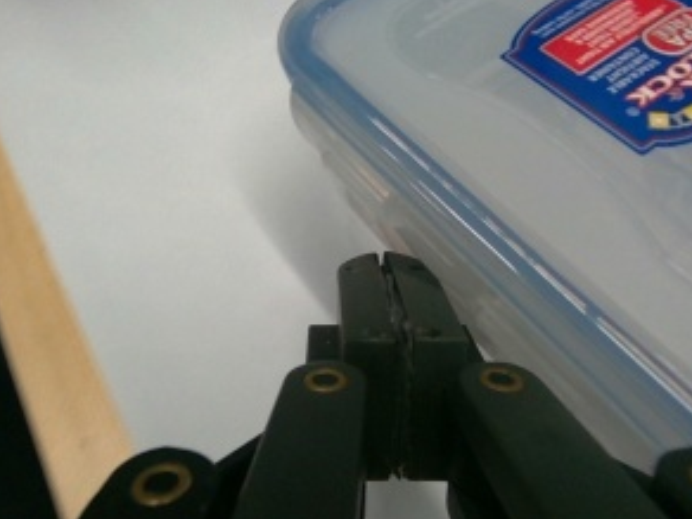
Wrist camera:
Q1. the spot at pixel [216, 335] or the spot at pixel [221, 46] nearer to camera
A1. The spot at pixel [216, 335]

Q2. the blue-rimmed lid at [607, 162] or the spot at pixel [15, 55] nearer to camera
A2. The blue-rimmed lid at [607, 162]

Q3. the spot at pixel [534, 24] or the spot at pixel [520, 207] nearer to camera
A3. The spot at pixel [520, 207]

